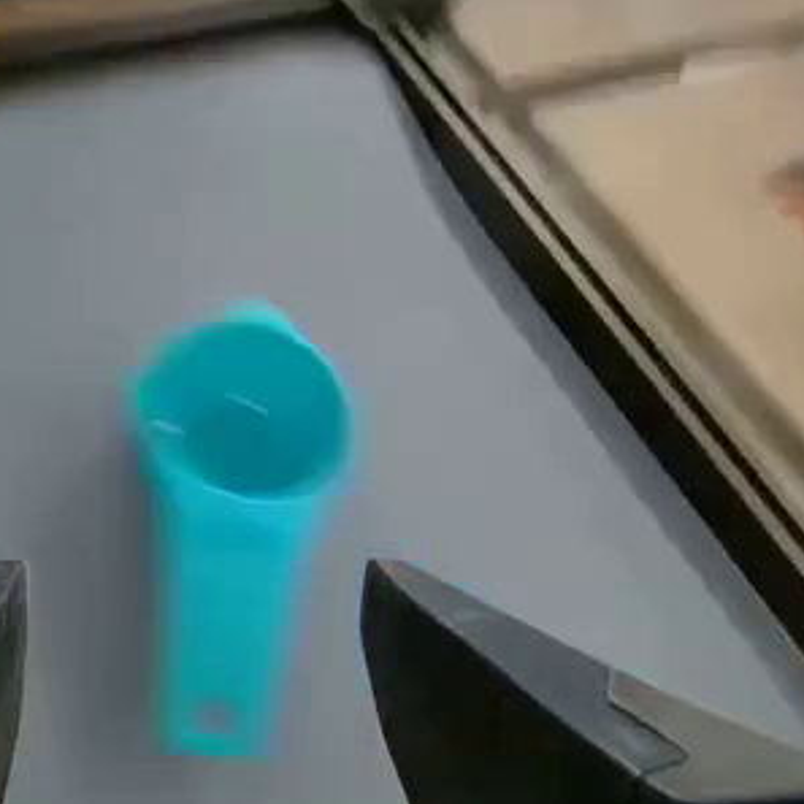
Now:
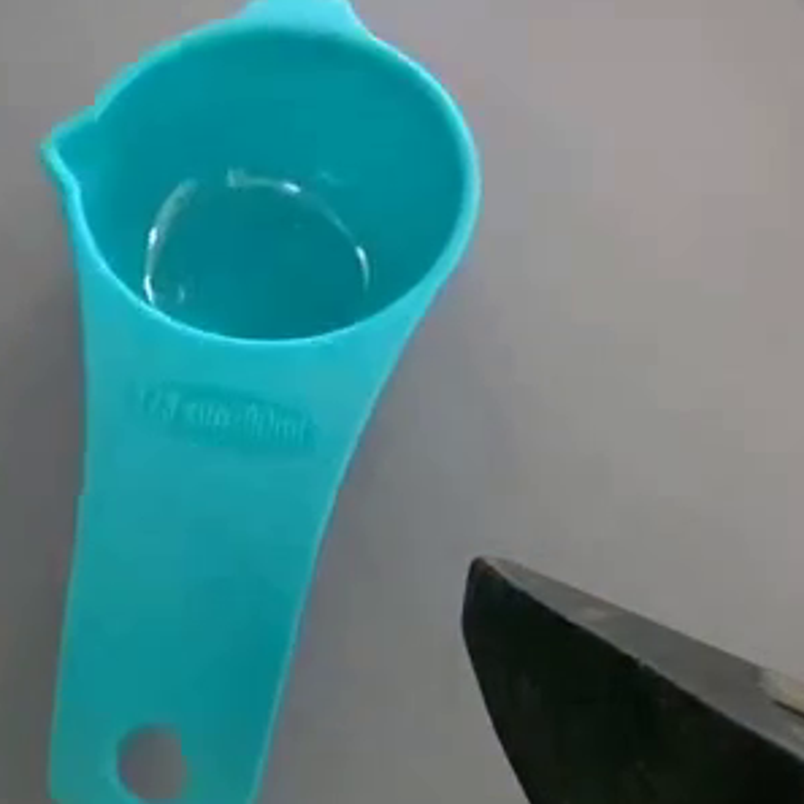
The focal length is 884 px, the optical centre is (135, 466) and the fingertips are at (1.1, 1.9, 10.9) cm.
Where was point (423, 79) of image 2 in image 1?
[321, 358]
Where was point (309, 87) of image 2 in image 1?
[268, 358]
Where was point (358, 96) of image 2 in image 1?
[290, 362]
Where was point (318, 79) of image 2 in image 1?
[271, 353]
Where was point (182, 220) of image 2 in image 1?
[198, 426]
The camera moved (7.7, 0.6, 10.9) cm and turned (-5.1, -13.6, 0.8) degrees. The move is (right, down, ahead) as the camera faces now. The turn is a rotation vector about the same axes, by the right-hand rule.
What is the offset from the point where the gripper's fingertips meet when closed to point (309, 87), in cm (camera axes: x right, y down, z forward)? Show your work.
Same point in image 1: (268, 358)
Lens distortion: small
Without the rotation = (268, 358) rotated by (5.1, 13.6, -0.8) degrees = (497, 263)
Disparity in x = 497 − 309 = 188 px
Pixels from centre = 497 − 135 = 362 px
Depth = (focal length × move right − pixels from centre × move ahead) ÷ disparity = (884 × 7.7 − 362 × 10.9) ÷ 188 = (6806.8 − 3945.8) ÷ 188 = 2861 ÷ 188 = 15.2 cm
Right of the camera = (x − centre x) × depth ÷ focal length = (309 − 135) × 15.2 ÷ 884 = 3.0 cm
Down from the camera = (y − centre y) × depth ÷ focal length = (87 − 466) × 15.2 ÷ 884 = -6.5 cm
From the fingertips = (right, down, depth) − fingertips = (3.0, -6.5, 15.2) − (1.1, 1.9, 10.9) = (1.9, -8.4, 4.3) cm
Between the fingers? no
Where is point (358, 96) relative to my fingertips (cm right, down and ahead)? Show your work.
Same point in image 1: (290, 362)
Lens distortion: small
Without the rotation = (290, 362) rotated by (5.1, 13.6, -0.8) degrees = (522, 266)
Disparity in y = 266 − 96 = 170 px
Pixels from centre = 266 − 466 = -200 px
Depth = (focal length × move down − pixels from centre × move ahead) ÷ disparity = (884 × 0.6 − (-200) × 10.9) ÷ 170 = (530.4 − (-2180)) ÷ 170 = 2710.4 ÷ 170 = 15.9 cm
Right of the camera = (x − centre x) × depth ÷ focal length = (358 − 135) × 15.9 ÷ 884 = 4.0 cm
Down from the camera = (y − centre y) × depth ÷ focal length = (96 − 466) × 15.9 ÷ 884 = -6.7 cm
From the fingertips = (right, down, depth) − fingertips = (4.0, -6.7, 15.9) − (1.1, 1.9, 10.9) = (2.9, -8.6, 5.0) cm
Between the fingers? no
